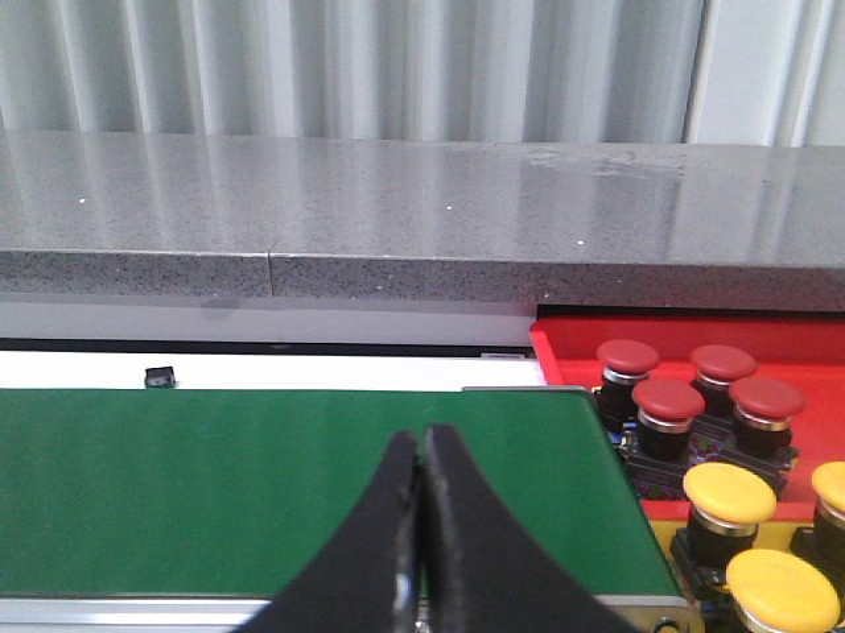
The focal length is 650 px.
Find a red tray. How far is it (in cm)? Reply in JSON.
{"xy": [799, 352], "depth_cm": 54.4}
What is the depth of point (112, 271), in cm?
53.2
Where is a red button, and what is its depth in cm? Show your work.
Position in the image: (626, 356)
Edges: (599, 350), (656, 364)
Size in the image = √((656 - 599)² + (364 - 350)²) = 59 px
Physical size ≈ 3.5 cm
Depth = focal length × physical size / size in the image = 650 × 3.5 / 59 = 38.6 cm
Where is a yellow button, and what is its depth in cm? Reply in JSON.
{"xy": [726, 491], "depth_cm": 28.9}
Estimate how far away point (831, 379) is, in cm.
52.9
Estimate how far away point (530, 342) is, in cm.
57.0
